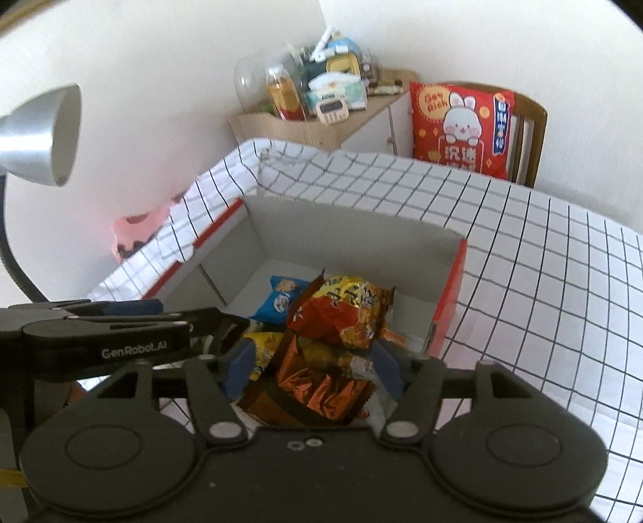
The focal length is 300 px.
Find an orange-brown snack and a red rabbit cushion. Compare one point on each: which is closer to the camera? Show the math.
Orange-brown snack: at (345, 313), depth ~ 27.6 cm
Red rabbit cushion: at (461, 126), depth ~ 77.2 cm
Comparison: 27.6 < 77.2
Closer to the camera: orange-brown snack
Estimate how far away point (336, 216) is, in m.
0.309
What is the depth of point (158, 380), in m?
0.076
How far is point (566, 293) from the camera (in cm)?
26.7
